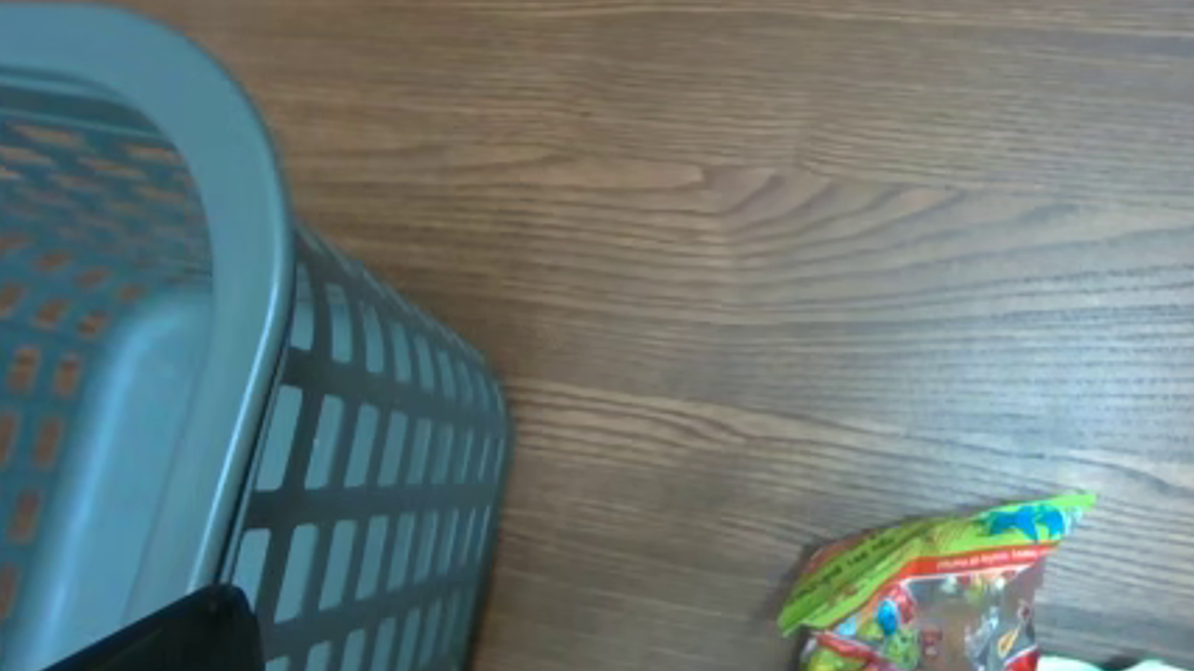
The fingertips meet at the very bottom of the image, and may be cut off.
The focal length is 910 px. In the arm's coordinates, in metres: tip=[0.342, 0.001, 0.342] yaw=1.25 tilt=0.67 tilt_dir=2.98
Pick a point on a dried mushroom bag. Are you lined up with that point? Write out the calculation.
Dried mushroom bag: pixel (910, 599)
Going straight down, the gripper lands at: (811, 537)
Error right in the image ≈ 0.043 m
Error up in the image ≈ -0.024 m
Image right, in the arm's axes = (cos(yaw), sin(yaw)) = (cos(1.25), sin(1.25)) = (0.315, 0.949)
Image up, in the arm's axes = (-sin(yaw), cos(yaw)) = (-0.949, 0.315)
Move = error right × image right + error up × image up = 0.043 × (0.315, 0.949) + (-0.024) × (-0.949, 0.315) = (0.036, 0.033) m
Target = tip + move = (0.342, 0.001) + (0.036, 0.033) = (0.378, 0.034) m
Distance to move = √(0.036² + 0.033²) = 0.049 m
Lined up (within 0.02 m)? 0.049 ≥ 0.02, so no
